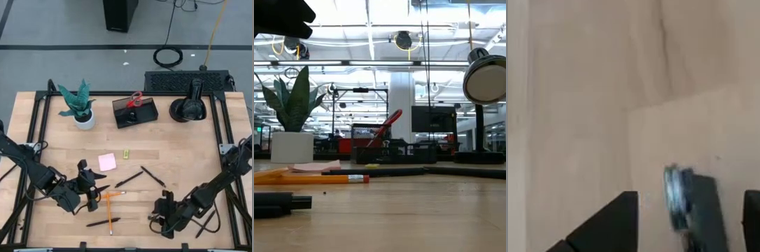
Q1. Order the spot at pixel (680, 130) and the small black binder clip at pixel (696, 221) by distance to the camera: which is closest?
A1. small black binder clip at pixel (696, 221)

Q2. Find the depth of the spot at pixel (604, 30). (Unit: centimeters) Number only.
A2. 17.9

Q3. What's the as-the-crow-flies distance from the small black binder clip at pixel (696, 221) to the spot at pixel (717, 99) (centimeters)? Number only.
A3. 4.9

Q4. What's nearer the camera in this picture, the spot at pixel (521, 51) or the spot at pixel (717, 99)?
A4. spot at pixel (717, 99)

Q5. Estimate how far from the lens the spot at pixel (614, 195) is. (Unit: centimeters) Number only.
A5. 14.8

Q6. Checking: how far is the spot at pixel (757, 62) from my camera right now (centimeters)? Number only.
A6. 14.7

